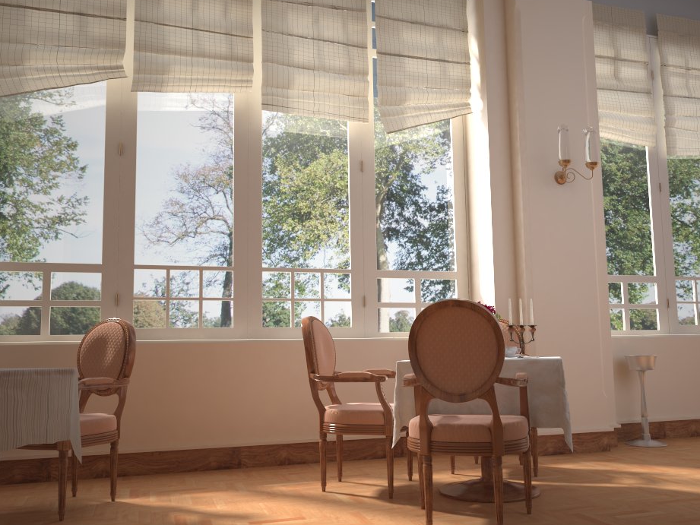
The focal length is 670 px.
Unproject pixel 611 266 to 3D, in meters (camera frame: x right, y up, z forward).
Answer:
(2.15, -0.03, 5.50)

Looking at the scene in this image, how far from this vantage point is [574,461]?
4280 millimetres

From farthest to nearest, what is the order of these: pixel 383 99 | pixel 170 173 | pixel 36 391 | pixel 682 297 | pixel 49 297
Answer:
pixel 682 297
pixel 383 99
pixel 170 173
pixel 49 297
pixel 36 391

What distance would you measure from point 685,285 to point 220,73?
4.17 m

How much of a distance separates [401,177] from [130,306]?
2138 millimetres

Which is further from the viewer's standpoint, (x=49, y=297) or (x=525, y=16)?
(x=525, y=16)

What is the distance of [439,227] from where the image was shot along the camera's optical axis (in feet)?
16.7

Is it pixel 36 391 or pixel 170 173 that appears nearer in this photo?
pixel 36 391

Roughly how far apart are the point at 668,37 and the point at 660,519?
15.2ft

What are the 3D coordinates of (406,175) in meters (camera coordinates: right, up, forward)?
(0.42, 0.65, 5.07)

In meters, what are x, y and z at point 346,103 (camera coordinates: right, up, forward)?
(-0.02, 1.12, 4.79)

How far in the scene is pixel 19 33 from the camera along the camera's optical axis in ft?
13.8

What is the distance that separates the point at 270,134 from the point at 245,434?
2.07 metres

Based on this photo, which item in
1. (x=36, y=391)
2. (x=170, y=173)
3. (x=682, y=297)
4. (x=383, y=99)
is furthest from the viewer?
(x=682, y=297)

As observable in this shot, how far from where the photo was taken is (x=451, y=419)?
9.43 feet

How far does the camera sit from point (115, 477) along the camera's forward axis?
3.40 metres

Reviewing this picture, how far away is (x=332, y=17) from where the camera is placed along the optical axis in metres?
4.86

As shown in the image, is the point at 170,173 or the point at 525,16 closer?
the point at 170,173

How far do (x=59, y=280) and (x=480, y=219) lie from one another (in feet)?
9.57

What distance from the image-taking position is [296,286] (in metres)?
4.71

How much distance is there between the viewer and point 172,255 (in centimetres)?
449

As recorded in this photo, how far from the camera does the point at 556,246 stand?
478 cm

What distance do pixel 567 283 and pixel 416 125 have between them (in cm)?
156
